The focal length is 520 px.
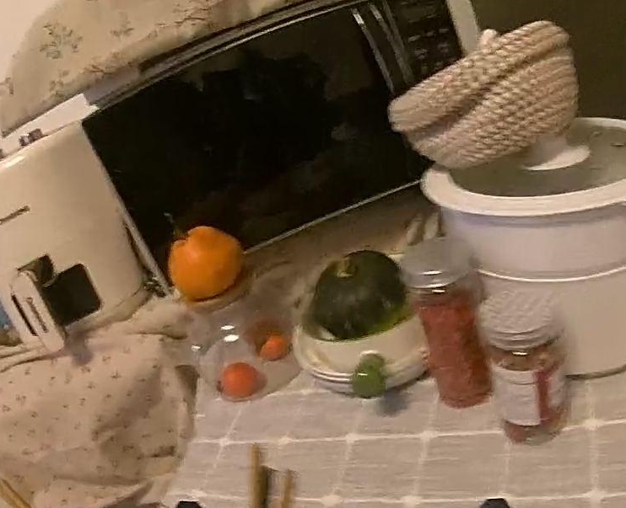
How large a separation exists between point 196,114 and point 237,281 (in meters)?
0.197

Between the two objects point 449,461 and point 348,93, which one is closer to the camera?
point 449,461

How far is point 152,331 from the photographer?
0.669 meters

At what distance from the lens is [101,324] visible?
0.682 m

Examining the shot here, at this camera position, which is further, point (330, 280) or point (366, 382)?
point (330, 280)

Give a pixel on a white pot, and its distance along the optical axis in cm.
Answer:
[569,257], 35.0 cm

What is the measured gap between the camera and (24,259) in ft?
2.075

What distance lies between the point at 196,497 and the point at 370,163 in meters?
0.420

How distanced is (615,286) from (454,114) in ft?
0.600

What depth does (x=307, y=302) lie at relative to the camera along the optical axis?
547 mm

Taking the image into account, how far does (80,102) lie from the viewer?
0.777m

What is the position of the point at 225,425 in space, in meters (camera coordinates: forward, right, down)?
(0.540, -0.097, 0.184)

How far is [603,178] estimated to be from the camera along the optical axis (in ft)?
1.169

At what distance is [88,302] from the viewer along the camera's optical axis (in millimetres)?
673

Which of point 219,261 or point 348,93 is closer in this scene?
point 219,261

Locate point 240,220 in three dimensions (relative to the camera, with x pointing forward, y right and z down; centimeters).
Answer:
(61.6, -8.5, -4.1)

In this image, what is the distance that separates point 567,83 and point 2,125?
20.89 inches

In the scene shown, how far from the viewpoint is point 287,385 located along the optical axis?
566mm

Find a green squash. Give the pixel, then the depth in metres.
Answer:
(358, 324), 0.490 metres
